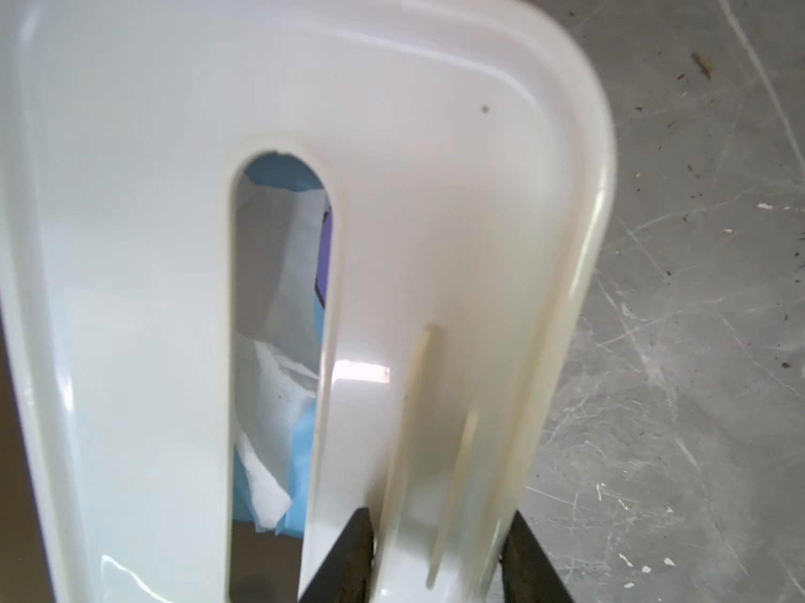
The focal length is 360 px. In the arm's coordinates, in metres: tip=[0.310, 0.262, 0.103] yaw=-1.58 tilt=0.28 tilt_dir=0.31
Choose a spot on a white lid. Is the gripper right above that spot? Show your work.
White lid: at (128, 277)
Where the gripper would land: (432, 517)
Offset right in the image ≈ -0.075 m
Offset up in the image ≈ 0.059 m
Image right, in the arm's axes = (cos(yaw), sin(yaw)) = (cos(-1.58), sin(-1.58)) = (-0.009, -1.000)
Image up, in the arm's axes = (-sin(yaw), cos(yaw)) = (1.000, -0.009)
Move = offset right × image right + offset up × image up = -0.075 × (-0.009, -1.000) + 0.059 × (1.000, -0.009) = (0.060, 0.074) m
Goal = tip + move = (0.310, 0.262) + (0.060, 0.074) = (0.370, 0.336) m
Distance to move = √(0.060² + 0.074²) = 0.095 m
Lined up (within 0.02 m)? 0.095 ≥ 0.02, so no
